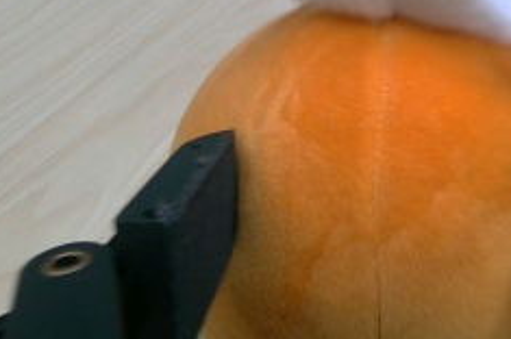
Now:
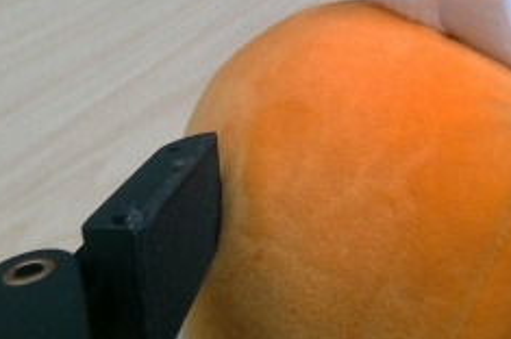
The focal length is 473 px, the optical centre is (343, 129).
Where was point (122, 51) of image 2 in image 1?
[57, 70]
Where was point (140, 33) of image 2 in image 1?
[75, 50]
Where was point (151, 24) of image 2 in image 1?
[86, 40]
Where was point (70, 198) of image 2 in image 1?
[10, 230]
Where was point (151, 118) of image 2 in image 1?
[91, 136]
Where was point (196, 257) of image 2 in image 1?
on the gripper
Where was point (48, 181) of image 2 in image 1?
out of view
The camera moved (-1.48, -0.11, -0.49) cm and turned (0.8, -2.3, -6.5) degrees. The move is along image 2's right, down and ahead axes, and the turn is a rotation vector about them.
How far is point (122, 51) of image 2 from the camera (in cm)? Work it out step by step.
In image 1: (57, 70)
Lens distortion: small
Corrected for the turn = (57, 70) rotated by (-0.8, 2.3, 6.5) degrees = (91, 48)
Disparity in x = 91 - 122 = -31 px
Pixels from centre = 91 - 343 = -252 px
Depth = (focal length * move right - pixels from centre * move ahead) / disparity = (473 * (-1.48) - (-252) * (-0.49)) / (-31) = (-700.04 - 123.48) / (-31) = -823.52 / (-31) = 26.6 cm
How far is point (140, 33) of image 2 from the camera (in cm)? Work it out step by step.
In image 1: (75, 50)
Lens distortion: small
Corrected for the turn = (75, 50) rotated by (-0.8, 2.3, 6.5) degrees = (110, 30)
Disparity in x = 110 - 140 = -30 px
Pixels from centre = 110 - 343 = -233 px
Depth = (focal length * move right - pixels from centre * move ahead) / disparity = (473 * (-1.48) - (-233) * (-0.49)) / (-30) = (-700.04 - 114.17) / (-30) = -814.21 / (-30) = 27.1 cm
